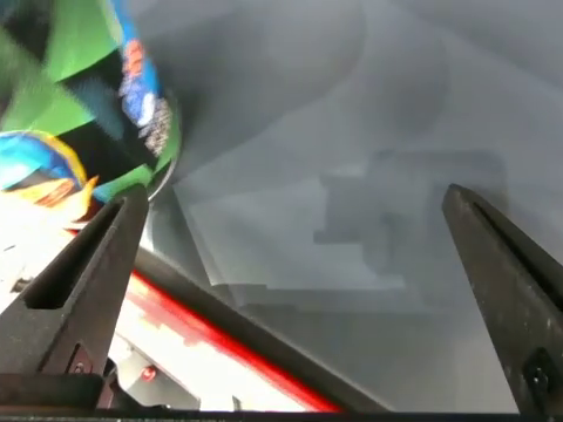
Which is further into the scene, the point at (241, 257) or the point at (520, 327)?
The point at (241, 257) is more distant.
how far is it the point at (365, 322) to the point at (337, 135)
They're about 6.9 cm apart.
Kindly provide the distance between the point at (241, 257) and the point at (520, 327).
Roughly 8.4 cm.
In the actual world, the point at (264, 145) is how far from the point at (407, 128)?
Around 5.5 cm, point to point.
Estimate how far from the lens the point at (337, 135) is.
I'd estimate 14.6 cm.
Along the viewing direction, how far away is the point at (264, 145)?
It's 14.4 cm away.
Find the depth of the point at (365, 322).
The point at (365, 322) sits about 13.0 cm away.
